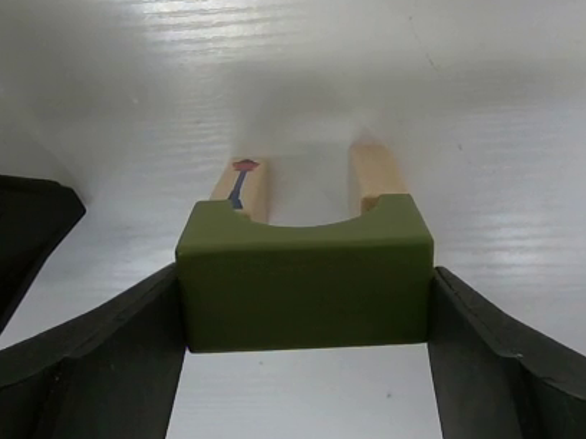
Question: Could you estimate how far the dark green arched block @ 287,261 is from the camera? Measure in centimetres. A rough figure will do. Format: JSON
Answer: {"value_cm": 13}

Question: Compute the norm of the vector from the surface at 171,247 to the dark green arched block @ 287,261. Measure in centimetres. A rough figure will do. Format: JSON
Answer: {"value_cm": 11}

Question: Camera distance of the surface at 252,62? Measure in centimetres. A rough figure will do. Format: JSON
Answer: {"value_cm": 21}

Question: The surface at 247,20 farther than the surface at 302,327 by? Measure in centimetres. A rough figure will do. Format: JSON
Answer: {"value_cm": 6}

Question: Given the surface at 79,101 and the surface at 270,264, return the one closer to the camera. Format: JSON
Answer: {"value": "surface at 270,264"}

